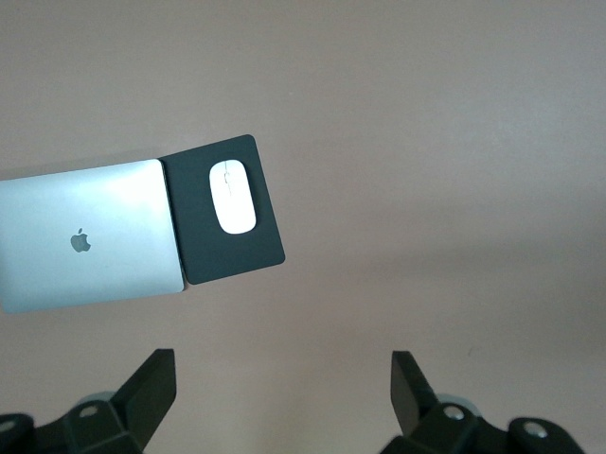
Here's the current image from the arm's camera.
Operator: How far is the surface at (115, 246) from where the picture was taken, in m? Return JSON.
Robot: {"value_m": 0.58}
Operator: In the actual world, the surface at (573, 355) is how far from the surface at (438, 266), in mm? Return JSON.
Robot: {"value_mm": 275}
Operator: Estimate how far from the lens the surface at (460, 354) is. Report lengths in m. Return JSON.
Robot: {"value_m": 0.60}
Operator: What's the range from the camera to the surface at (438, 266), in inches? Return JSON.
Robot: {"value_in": 23}
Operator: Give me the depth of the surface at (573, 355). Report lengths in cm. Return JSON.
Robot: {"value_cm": 60}
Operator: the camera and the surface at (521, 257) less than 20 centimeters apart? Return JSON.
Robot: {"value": false}
